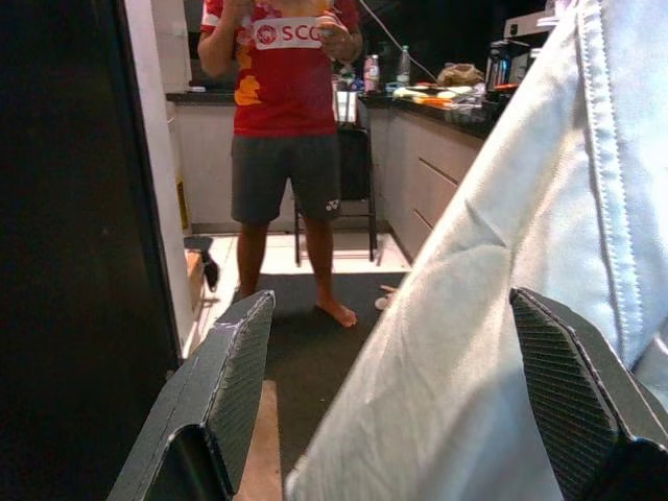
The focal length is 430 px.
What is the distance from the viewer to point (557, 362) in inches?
3.44

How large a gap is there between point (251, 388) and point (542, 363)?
6.4 cm

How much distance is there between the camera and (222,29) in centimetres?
116.6

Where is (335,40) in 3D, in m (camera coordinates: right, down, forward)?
(-0.010, -0.555, 1.130)

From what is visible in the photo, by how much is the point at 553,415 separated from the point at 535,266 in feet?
0.200

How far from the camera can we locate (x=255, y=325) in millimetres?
96

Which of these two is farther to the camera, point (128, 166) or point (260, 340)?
point (128, 166)

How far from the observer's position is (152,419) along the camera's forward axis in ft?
0.231

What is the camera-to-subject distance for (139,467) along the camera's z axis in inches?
2.47

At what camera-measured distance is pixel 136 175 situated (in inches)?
40.97

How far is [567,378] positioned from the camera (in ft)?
0.274

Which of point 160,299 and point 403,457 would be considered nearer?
point 403,457

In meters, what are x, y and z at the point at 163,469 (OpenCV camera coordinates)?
(-0.026, 0.032, 0.063)

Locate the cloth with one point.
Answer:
(492, 343)

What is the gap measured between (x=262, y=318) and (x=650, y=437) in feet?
0.249

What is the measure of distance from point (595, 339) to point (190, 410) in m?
0.076

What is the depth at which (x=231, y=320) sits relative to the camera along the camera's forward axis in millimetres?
92
